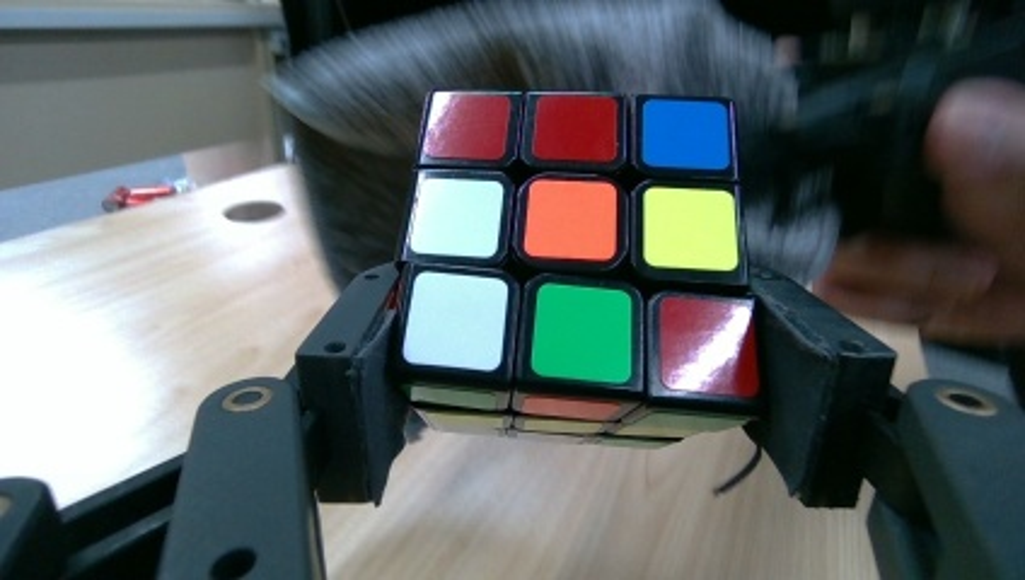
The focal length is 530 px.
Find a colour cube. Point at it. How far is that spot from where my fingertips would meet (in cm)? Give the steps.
Where the fingertips would meet: pixel (556, 324), depth: about 11.4 cm
Colour cube: pixel (574, 341), depth: about 8.3 cm
Forward = object depth - fingertip depth = 8.3 - 11.4 = -3.1 cm
Right of the fingertips: about 0.0 cm
Down from the fingertips: about 0.1 cm
Straight-line distance = sqrt(forward^2 + right^2 + down^2) = sqrt((-3.1)^2 + 0.0^2 + 0.1^2) = 3.1 cm
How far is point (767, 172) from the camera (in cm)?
14.7
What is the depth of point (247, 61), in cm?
166.2
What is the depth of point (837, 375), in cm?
6.6
